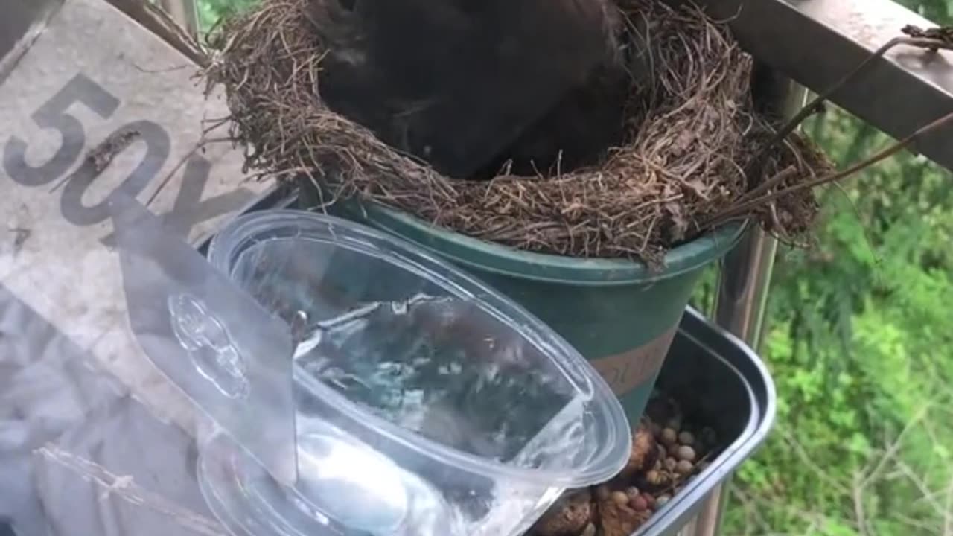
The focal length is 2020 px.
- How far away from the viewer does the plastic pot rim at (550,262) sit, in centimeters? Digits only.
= 78
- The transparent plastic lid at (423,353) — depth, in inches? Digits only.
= 33
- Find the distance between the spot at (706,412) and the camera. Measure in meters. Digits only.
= 0.94
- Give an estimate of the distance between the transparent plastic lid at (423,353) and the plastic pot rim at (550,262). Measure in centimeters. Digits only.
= 8
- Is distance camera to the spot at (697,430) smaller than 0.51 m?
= No.
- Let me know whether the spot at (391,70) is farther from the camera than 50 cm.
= Yes.
